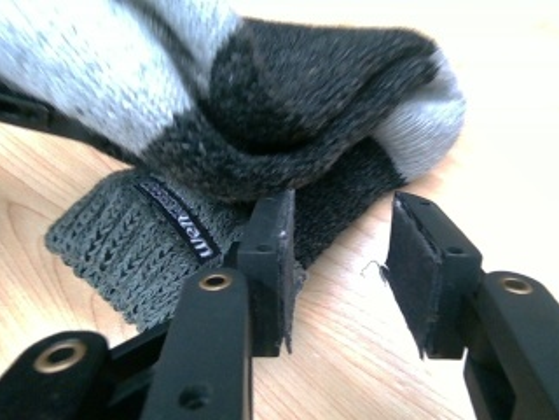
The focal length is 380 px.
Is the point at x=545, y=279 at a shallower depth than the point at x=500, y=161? yes
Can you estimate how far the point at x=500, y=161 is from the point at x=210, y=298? roughly 0.176 m
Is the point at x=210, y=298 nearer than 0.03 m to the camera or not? no
